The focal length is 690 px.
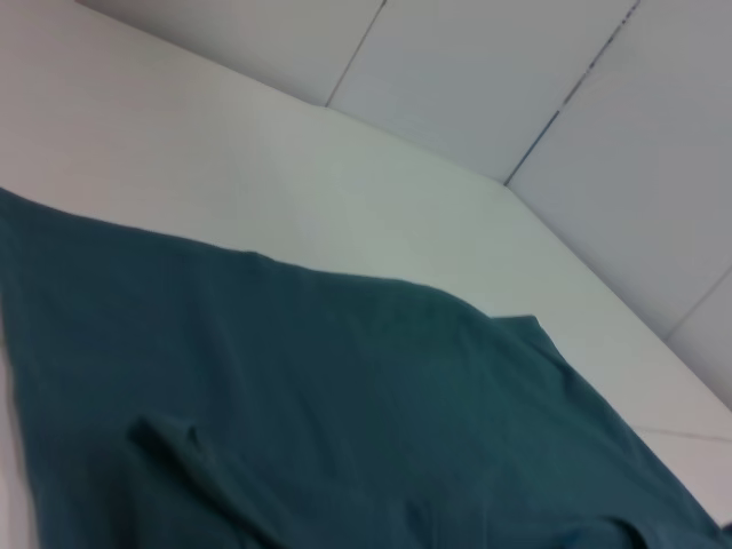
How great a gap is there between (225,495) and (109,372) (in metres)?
0.085

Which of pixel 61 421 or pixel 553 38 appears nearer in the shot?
pixel 61 421

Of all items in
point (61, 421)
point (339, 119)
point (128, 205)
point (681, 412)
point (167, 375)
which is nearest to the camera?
point (61, 421)

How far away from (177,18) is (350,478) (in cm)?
63.3

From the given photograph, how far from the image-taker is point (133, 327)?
37.4 centimetres

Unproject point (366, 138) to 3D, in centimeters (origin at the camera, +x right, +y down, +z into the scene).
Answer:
(1.1, -19.2, 94.6)

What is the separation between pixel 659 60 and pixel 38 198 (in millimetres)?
909

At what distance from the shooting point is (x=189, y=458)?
0.311 meters

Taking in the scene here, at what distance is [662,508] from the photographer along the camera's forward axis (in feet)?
1.738

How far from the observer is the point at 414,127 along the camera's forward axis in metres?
1.038

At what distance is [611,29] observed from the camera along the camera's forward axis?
42.19 inches

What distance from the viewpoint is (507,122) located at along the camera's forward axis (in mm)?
1110

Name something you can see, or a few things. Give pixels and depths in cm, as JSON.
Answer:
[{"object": "panelled wall", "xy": [549, 104], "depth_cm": 112.2}]

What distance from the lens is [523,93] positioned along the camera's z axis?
1083 millimetres

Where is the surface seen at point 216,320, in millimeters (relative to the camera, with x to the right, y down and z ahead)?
(-85, 25, 419)

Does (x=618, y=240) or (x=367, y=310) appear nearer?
(x=367, y=310)

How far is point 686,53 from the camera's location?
99.2 centimetres

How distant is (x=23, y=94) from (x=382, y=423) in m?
0.363
